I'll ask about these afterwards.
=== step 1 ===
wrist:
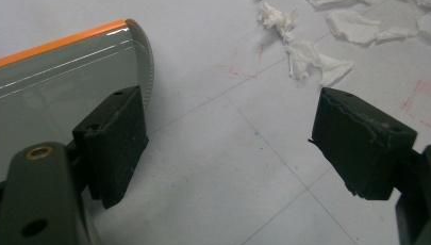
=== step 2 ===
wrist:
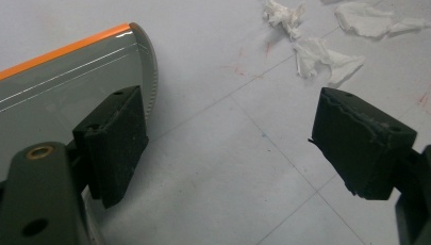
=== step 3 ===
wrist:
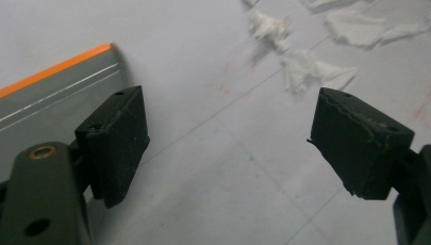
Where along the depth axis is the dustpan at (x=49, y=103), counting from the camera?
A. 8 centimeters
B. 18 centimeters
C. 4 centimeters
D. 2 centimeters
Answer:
B
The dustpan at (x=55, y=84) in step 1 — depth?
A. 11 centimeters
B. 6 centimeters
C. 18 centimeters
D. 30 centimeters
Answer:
C
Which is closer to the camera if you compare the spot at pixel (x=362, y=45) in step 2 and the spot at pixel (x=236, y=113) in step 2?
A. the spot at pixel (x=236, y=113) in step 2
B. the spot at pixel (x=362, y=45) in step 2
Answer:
A
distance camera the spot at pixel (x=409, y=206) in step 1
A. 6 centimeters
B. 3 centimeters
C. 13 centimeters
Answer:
A
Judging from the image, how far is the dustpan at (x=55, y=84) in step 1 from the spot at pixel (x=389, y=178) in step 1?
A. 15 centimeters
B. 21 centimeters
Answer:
B
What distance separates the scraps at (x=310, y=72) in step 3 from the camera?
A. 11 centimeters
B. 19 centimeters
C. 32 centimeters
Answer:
B
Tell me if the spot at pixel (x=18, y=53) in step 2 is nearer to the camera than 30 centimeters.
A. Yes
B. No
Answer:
A
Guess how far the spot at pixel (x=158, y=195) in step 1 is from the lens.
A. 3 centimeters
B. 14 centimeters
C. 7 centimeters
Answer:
B
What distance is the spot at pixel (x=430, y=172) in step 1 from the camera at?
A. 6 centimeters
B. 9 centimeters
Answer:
A
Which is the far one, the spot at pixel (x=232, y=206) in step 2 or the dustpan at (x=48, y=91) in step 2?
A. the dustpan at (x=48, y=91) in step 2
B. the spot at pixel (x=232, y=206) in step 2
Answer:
A
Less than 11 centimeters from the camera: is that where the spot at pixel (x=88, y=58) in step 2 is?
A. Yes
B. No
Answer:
B
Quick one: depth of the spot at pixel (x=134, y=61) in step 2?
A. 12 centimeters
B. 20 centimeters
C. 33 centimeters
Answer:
B
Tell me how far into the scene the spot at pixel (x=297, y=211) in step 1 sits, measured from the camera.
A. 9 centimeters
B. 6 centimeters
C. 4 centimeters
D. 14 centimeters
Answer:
D
